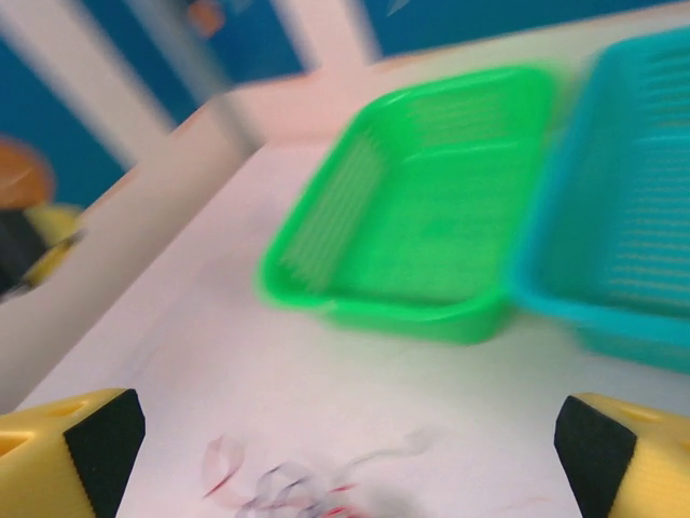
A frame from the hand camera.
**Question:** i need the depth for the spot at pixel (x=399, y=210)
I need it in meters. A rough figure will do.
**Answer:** Around 0.56 meters

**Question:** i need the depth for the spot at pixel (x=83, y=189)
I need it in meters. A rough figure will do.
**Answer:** Around 0.71 meters

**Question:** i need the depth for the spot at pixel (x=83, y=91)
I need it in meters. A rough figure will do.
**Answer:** Around 0.70 meters

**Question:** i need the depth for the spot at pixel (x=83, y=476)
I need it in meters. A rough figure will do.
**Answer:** Around 0.08 meters

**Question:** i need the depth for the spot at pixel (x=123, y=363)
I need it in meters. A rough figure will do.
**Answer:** Around 0.60 meters

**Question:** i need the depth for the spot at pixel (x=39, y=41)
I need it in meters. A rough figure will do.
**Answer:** Around 0.64 meters

